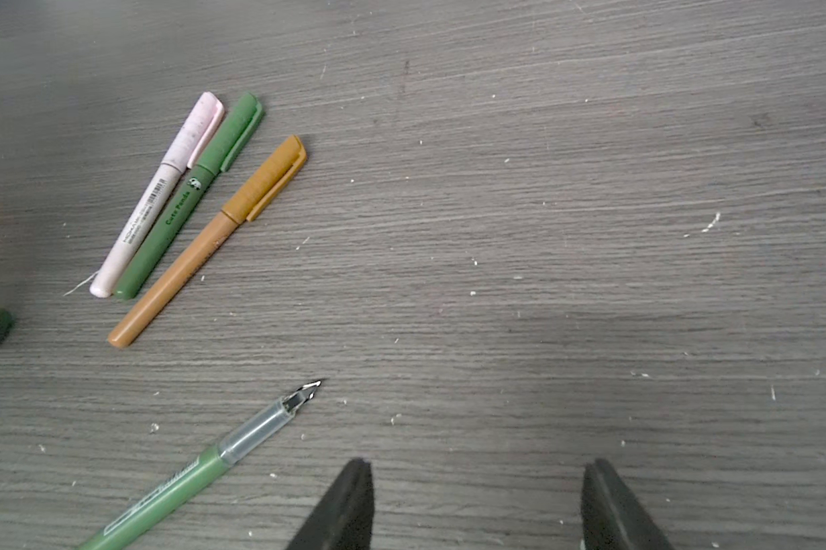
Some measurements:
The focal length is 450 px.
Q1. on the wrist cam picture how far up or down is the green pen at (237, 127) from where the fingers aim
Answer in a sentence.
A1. In the gripper's frame, the green pen at (237, 127) sits relative to its pointing line, up or down, at 0.8 cm up.

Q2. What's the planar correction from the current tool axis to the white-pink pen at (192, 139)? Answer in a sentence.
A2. Aiming the tool tip at the white-pink pen at (192, 139) without moving forward requires 18.4 cm left and 0.1 cm up.

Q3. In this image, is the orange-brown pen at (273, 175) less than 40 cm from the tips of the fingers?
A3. yes

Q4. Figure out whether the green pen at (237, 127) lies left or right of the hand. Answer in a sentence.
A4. The lateral correction needed for the green pen at (237, 127) is to the left.

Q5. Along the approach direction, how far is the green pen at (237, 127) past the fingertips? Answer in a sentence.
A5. The gripper's remaining advance to be level with the green pen at (237, 127) is 22.6 cm.

